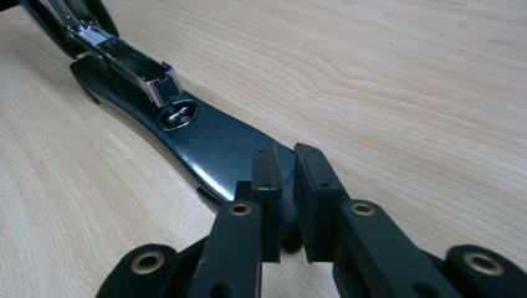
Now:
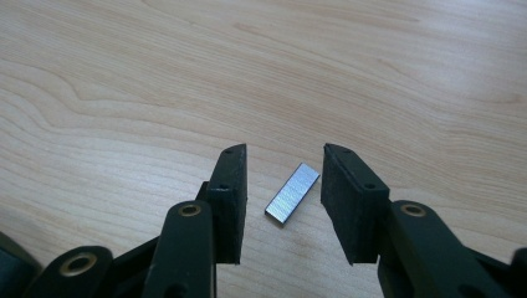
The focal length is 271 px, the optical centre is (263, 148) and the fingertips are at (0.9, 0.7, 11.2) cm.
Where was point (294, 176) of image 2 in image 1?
out of view
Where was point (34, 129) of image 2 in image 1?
[306, 91]
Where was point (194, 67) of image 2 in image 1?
[454, 68]
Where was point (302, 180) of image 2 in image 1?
out of view
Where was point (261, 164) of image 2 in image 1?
out of view
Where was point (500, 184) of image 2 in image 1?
out of view
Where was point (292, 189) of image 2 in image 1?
out of view
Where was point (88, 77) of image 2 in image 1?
[348, 62]
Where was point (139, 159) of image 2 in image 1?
[412, 132]
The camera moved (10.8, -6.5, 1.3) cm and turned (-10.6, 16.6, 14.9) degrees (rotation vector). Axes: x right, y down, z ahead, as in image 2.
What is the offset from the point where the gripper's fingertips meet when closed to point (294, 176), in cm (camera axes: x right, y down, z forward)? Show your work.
Match in image 1: out of view, so can't triangulate
Depth by eye ≈ 15.1 cm
Right of the camera = (x - centre x) · depth / focal length = (294 - 263) · 15.1 / 271 = 1.7 cm
Down from the camera = (y - centre y) · depth / focal length = (176 - 148) · 15.1 / 271 = 1.6 cm
Offset = (right, down, depth) - fingertips = (1.7, 1.6, 15.1) - (0.9, 0.7, 11.2) = (0.8, 0.9, 3.9) cm
Between the fingers? no
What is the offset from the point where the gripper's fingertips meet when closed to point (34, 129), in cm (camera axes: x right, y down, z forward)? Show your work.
Match in image 1: (306, 91)
Lens distortion: small
Corrected for the turn = (306, 91) rotated by (10.6, -16.6, -14.9) degrees = (204, 36)
Shift in x = 204 - 34 = 170 px
Pixels from centre = 204 - 263 = -59 px
Depth = (focal length · move right - pixels from centre · move ahead) / shift = (271 · 10.8 - (-59) · 1.3) / 170 = (2926.8 - (-76.7)) / 170 = 3003.5 / 170 = 17.7 cm
Right of the camera ≈ -15.1 cm
Down from the camera ≈ -1.3 cm
Offset = (right, down, depth) - fingertips = (-15.1, -1.3, 17.7) - (0.9, 0.7, 11.2) = (-16.0, -2.0, 6.5) cm
Between the fingers? no
